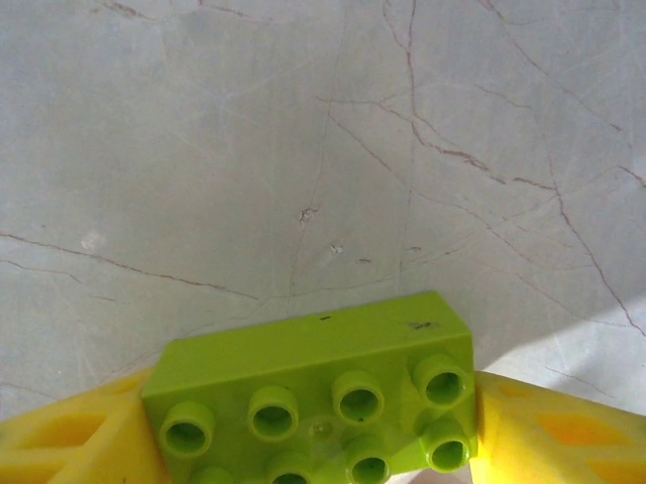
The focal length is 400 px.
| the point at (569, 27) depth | 7.7 cm |
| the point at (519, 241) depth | 9.0 cm |
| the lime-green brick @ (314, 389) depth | 7.4 cm |
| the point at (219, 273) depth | 8.7 cm |
